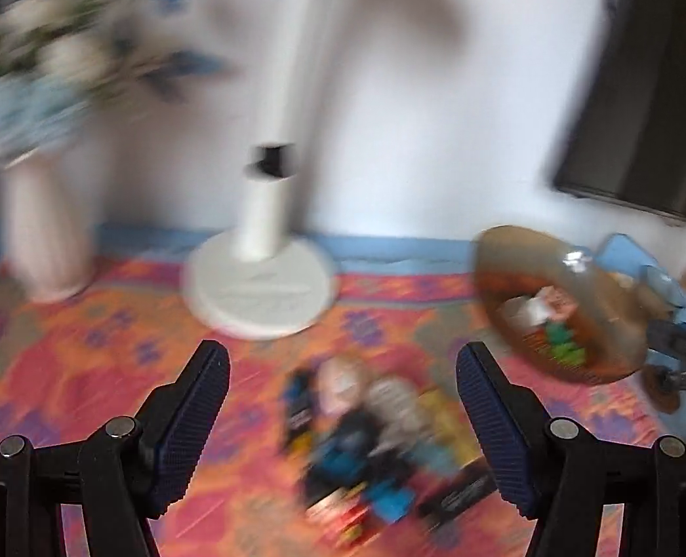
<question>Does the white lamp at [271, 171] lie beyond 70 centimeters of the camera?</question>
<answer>no</answer>
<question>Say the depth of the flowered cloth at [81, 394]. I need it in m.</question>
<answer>0.273 meters</answer>
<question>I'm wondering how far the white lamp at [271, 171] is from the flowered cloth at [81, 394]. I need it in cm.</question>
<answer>27.2 centimeters</answer>
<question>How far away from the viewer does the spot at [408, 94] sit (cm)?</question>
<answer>44.6 centimeters</answer>
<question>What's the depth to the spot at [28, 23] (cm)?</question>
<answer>18.7 centimeters</answer>
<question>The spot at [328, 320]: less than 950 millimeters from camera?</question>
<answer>yes</answer>
